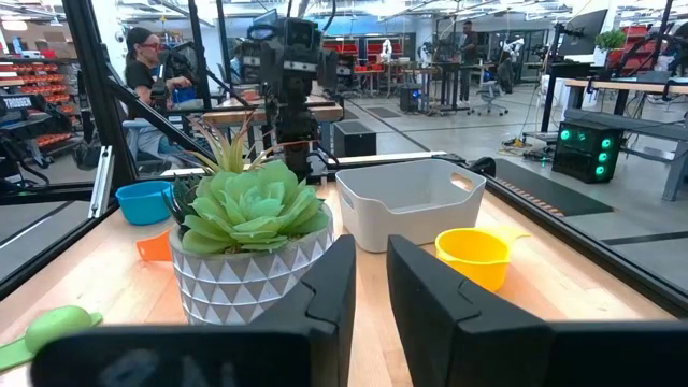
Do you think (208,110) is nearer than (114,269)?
No

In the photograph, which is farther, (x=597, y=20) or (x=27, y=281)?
(x=597, y=20)

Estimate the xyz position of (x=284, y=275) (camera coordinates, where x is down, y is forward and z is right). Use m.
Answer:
(0.056, 0.239, -0.039)

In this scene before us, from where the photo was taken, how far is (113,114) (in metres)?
0.677

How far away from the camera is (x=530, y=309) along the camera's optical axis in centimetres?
35.6

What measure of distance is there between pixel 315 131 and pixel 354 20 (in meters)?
5.192

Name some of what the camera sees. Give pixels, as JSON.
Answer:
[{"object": "basket", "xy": [414, 202]}]

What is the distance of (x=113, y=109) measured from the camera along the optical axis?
675 mm

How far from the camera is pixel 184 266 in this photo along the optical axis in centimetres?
24.2

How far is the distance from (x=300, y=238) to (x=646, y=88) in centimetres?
359.2

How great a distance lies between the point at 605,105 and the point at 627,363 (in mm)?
4654

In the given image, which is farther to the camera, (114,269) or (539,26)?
(539,26)

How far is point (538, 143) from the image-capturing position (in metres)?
4.180

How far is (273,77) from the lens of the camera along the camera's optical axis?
556 mm

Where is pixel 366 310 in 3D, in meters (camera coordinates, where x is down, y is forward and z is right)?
(0.123, 0.366, 0.025)

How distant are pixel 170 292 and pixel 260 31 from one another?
432 millimetres

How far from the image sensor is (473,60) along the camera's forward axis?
507.1cm

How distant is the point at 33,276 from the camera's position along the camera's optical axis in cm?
45.7
